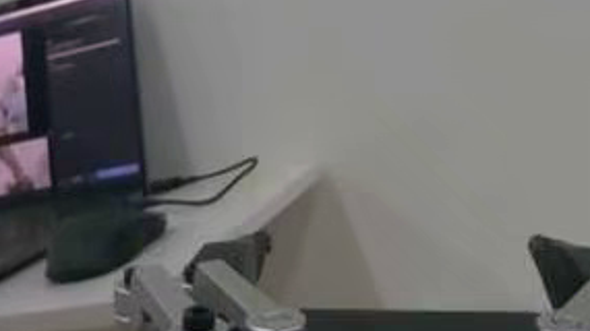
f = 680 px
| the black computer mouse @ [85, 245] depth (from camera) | 0.48 m |
